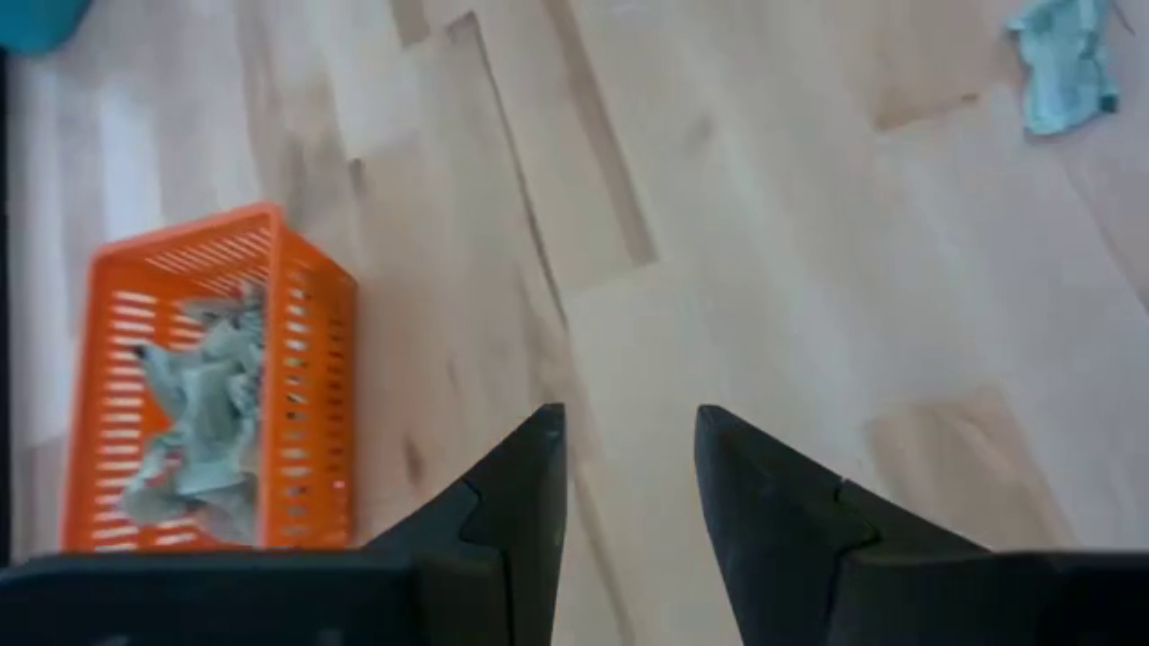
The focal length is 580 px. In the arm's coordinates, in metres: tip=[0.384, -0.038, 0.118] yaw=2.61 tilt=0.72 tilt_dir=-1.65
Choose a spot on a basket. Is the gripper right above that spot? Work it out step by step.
Basket: pixel (189, 261)
Spot straight below the gripper: (716, 461)
Error right in the image ≈ -0.223 m
Error up in the image ≈ 0.091 m
Image right, in the arm's axes = (cos(yaw), sin(yaw)) = (cos(2.61), sin(2.61)) = (-0.862, 0.507)
Image up, in the arm's axes = (-sin(yaw), cos(yaw)) = (-0.507, -0.862)
Move = error right · image right + error up · image up = -0.223 · (-0.862, 0.507) + 0.091 · (-0.507, -0.862) = (0.146, -0.192) m
Goal = tip + move = (0.384, -0.038) + (0.146, -0.192) = (0.530, -0.230) m
Length of the move = √(0.146² + (-0.192)²) = 0.241 m
Lined up (within 0.02 m)? 0.241 ≥ 0.02, so no
